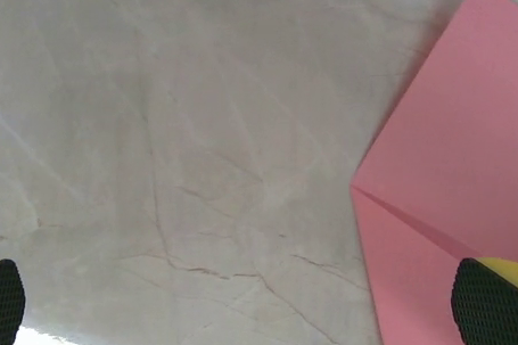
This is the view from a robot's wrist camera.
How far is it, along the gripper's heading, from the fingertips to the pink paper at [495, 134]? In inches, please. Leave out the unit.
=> 4.3
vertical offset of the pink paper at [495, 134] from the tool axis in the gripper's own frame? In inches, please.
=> 1.0 down
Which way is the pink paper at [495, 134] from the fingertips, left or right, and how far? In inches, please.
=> 4.7 to the right
